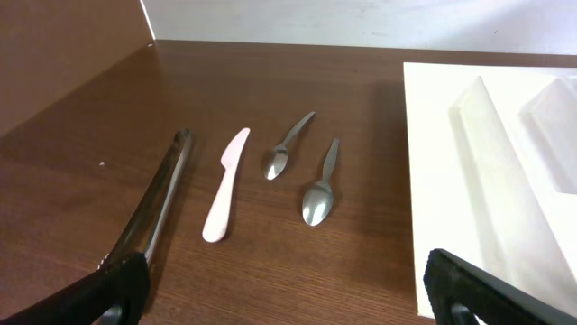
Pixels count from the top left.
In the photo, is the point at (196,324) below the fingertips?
Yes.
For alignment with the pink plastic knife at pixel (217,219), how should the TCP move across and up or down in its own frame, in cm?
Left by 6.7 cm, then down by 9.7 cm.
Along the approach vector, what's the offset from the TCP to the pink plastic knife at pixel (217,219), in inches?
Around 6.1 in.
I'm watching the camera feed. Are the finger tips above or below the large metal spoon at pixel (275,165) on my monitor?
Below.
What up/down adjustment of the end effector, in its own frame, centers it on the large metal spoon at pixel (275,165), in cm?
Down by 7.1 cm.
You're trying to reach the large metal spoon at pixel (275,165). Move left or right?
Left.
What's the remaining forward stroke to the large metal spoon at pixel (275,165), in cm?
Around 21.6 cm.
